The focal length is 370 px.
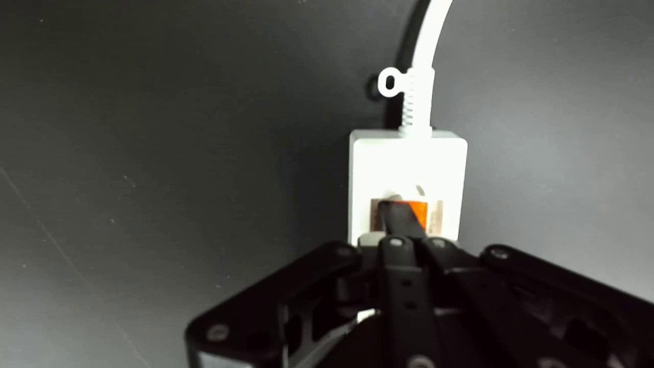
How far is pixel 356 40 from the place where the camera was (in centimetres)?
18.5

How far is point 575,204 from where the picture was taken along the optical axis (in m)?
0.21

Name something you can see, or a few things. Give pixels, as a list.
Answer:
- orange switch (418,210)

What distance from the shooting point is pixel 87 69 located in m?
0.19

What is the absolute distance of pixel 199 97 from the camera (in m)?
0.19

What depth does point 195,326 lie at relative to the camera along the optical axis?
86 millimetres

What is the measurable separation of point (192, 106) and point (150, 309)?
0.13 m

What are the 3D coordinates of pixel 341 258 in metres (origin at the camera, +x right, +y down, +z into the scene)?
(0.004, 0.023, 0.116)

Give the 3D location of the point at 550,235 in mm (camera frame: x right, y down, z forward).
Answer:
(126, 28, 213)

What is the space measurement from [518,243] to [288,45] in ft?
0.55

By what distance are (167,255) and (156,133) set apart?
7.1 centimetres

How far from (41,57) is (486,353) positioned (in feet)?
0.77

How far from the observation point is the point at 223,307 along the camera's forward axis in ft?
0.30

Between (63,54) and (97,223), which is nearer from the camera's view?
(63,54)

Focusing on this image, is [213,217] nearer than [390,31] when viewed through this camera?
No

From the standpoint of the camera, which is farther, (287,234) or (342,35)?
(287,234)

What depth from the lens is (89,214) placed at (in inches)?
8.39

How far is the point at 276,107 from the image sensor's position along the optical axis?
19.5cm
